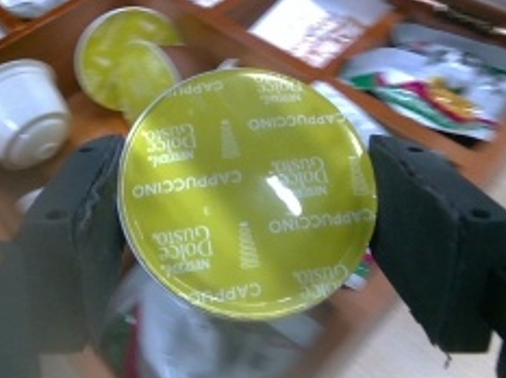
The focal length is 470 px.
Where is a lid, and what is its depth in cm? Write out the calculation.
Position in the image: (248, 203)
Edge pixels: (118, 194), (374, 194)
Size in the image = 374 - 118 = 256 px
True size ≈ 4.6 cm
Distance = focal length * true size / size in the image = 470 * 4.6 / 256 = 8.4 cm
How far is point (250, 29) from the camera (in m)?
0.228
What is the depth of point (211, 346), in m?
0.136
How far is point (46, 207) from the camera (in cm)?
7.1
